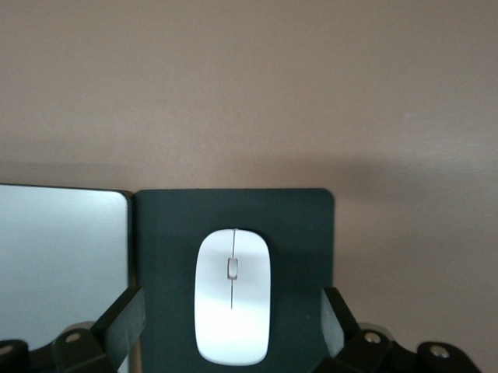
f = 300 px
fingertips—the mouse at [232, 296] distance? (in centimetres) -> Roughly 7.6 centimetres.
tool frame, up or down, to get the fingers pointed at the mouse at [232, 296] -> Down.
